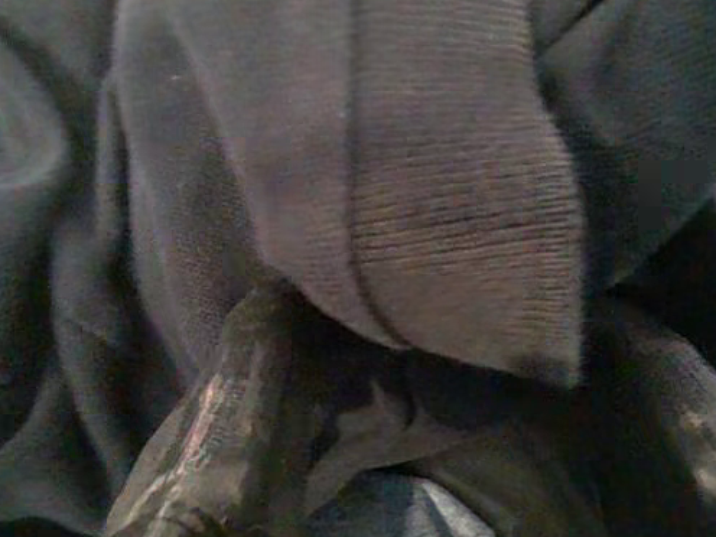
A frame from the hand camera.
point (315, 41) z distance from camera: 7 cm
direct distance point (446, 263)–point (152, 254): 5 cm
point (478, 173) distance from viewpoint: 6 cm
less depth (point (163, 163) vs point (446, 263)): point (446, 263)
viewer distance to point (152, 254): 10 cm
